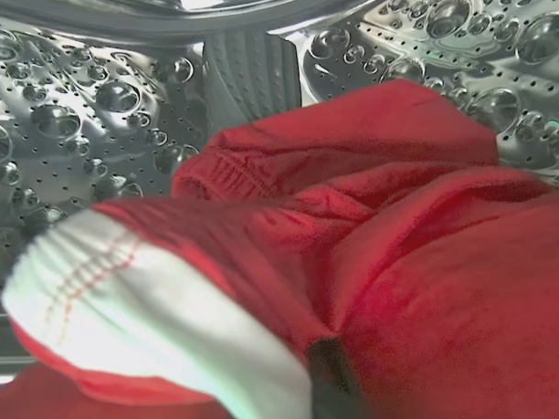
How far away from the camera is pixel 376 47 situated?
0.307m

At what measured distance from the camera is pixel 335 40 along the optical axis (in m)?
0.311

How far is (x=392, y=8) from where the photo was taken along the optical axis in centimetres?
30.5

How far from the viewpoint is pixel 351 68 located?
1.005 feet

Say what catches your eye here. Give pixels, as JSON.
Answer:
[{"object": "clothes", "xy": [484, 310]}]

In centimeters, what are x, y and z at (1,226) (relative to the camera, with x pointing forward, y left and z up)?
(24.1, 14.7, -0.9)

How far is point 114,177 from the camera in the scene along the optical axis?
276 millimetres

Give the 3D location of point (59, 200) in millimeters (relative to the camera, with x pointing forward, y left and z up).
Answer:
(259, 124, 5)

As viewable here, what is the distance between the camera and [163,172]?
0.934ft

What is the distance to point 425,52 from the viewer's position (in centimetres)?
30.2

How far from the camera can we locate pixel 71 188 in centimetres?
26.5
